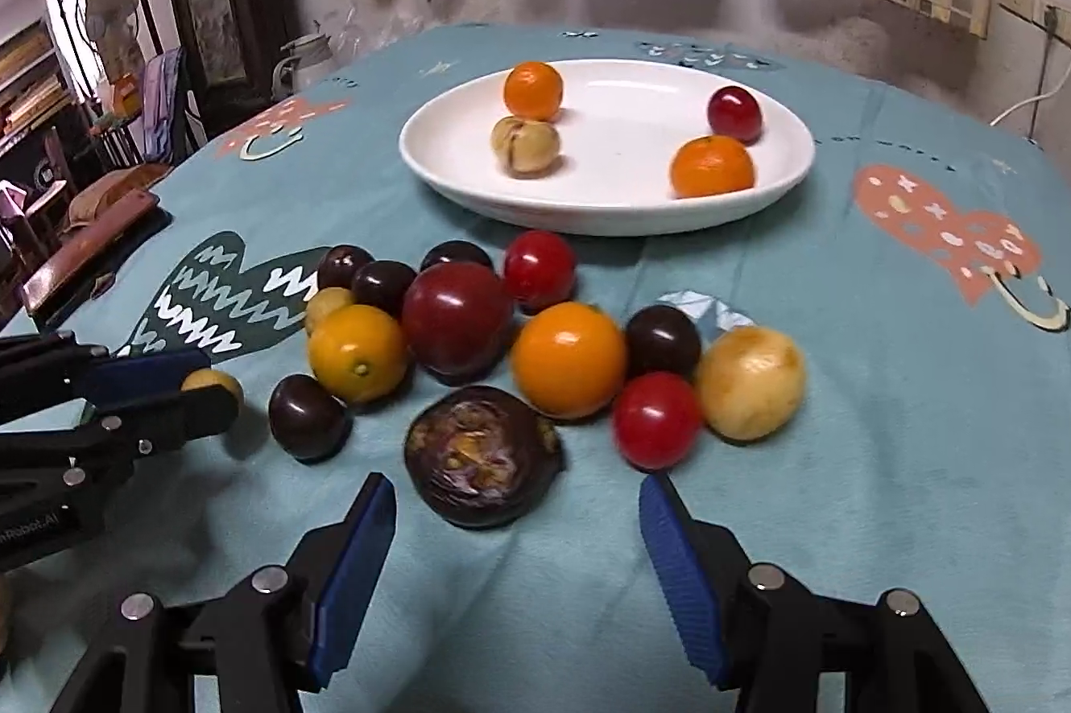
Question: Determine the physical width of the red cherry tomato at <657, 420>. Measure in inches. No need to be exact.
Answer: 1 in

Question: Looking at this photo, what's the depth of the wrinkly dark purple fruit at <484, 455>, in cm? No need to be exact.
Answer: 14 cm

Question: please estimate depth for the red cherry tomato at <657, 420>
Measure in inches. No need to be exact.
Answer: 6 in

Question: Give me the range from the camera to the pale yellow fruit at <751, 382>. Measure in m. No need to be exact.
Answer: 0.14 m

